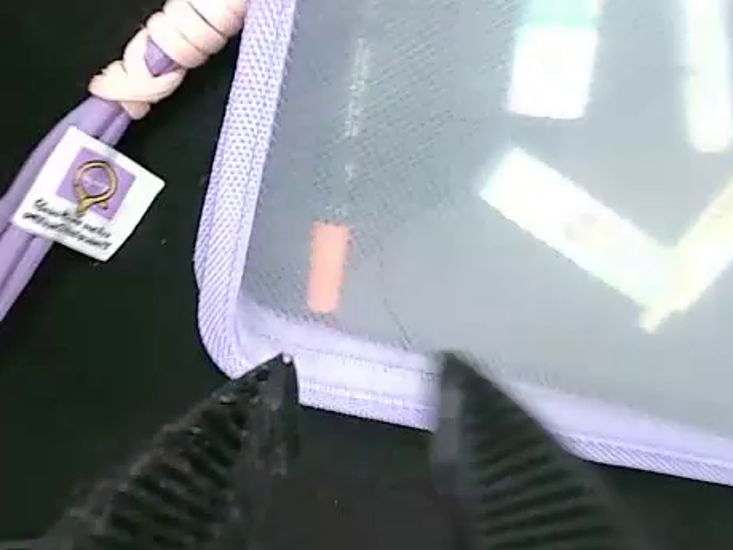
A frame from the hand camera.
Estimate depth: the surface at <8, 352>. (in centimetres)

20.8 centimetres

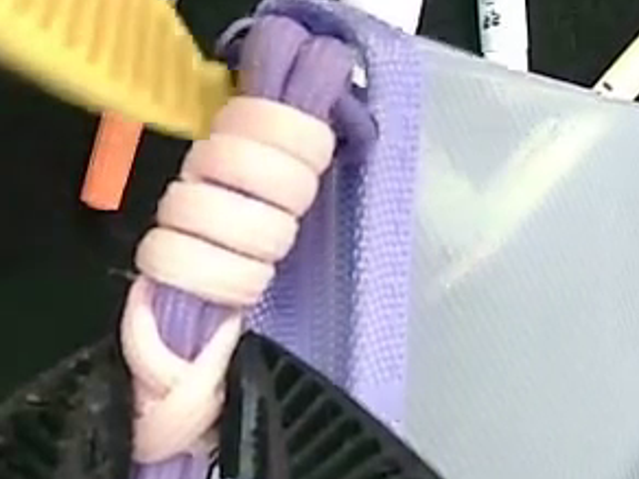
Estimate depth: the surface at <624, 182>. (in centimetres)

28.5 centimetres

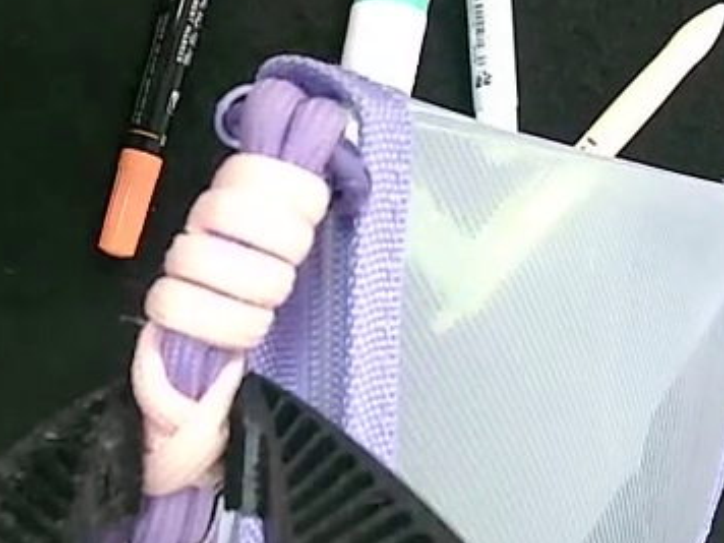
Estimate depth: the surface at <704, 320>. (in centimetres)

31.1 centimetres

